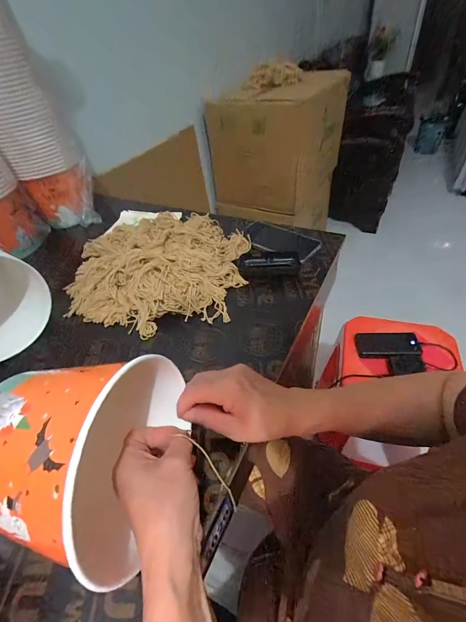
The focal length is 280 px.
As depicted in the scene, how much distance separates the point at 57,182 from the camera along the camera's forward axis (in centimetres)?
65.0

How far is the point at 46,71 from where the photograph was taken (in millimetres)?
629

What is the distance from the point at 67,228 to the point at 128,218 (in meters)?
0.15

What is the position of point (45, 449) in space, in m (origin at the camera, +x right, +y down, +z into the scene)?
(-0.122, 0.090, 0.185)

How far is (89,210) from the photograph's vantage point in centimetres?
68.7

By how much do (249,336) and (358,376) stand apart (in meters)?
0.46

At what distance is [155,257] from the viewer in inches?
19.97

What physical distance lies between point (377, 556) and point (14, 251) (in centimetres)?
76.6

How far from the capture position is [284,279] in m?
0.50

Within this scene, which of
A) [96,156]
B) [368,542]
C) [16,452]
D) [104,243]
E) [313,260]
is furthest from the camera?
[96,156]

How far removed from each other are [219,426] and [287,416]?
6.9cm

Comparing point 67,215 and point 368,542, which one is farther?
point 67,215

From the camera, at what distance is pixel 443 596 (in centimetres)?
15.6

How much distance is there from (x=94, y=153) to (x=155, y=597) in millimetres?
958

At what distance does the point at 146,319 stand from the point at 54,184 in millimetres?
446

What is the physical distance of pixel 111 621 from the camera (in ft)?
0.75

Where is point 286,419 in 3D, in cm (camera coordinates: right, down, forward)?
(5.4, 10.9, 28.5)

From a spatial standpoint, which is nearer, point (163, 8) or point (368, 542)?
point (368, 542)

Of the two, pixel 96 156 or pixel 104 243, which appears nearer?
pixel 104 243

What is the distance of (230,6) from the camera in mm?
200

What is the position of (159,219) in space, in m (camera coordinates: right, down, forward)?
(-0.156, -0.195, 0.606)

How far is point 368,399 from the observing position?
32.4cm

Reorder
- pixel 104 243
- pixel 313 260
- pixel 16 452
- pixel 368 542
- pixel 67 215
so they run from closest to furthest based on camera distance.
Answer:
pixel 16 452, pixel 368 542, pixel 313 260, pixel 104 243, pixel 67 215
